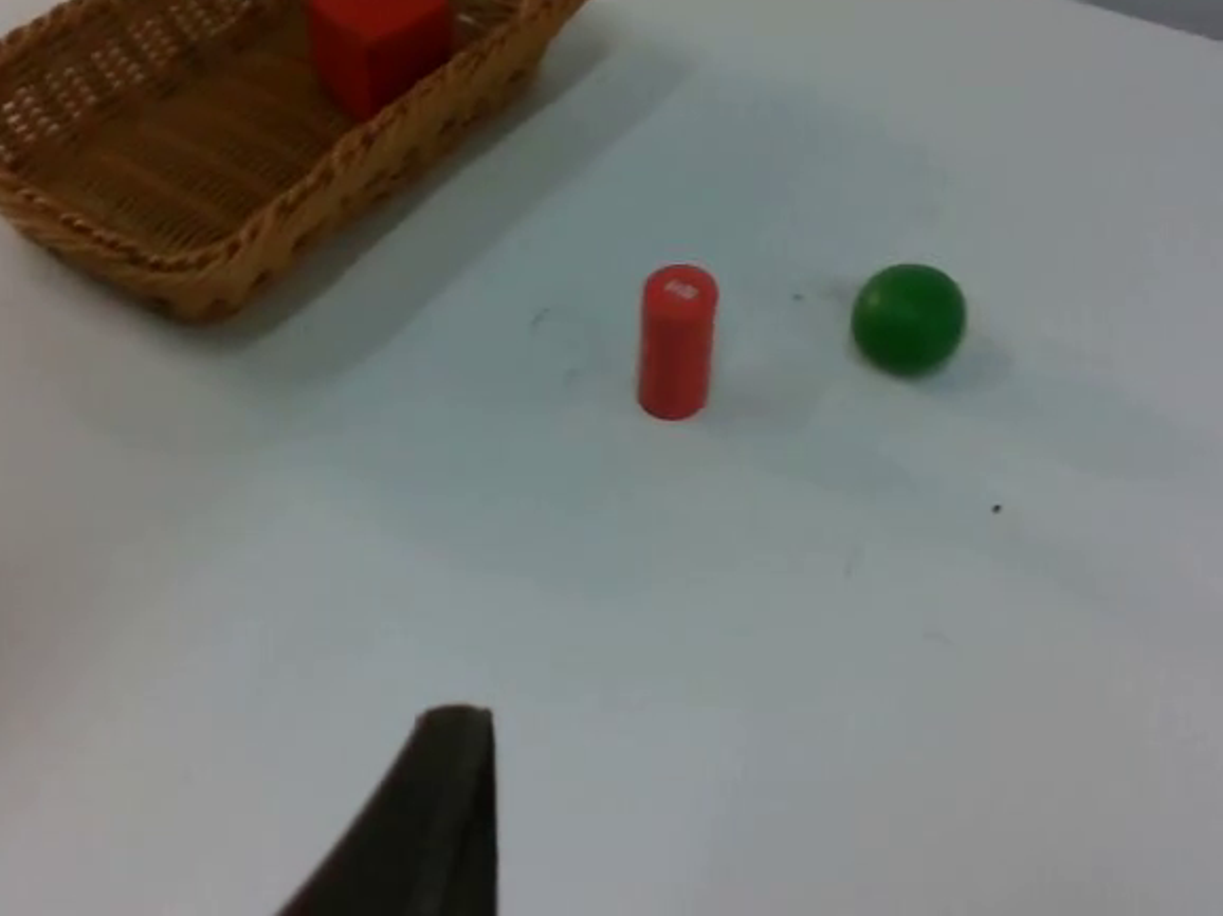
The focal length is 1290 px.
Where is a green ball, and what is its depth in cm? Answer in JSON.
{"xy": [910, 314], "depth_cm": 49.5}
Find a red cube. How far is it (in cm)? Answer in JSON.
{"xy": [384, 28], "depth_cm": 58.0}
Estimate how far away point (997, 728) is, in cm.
41.9
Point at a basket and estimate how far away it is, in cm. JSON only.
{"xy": [153, 132], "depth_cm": 61.9}
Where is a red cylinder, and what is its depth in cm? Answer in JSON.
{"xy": [680, 292], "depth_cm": 47.2}
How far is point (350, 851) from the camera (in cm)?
8.7
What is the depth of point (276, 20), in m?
0.677
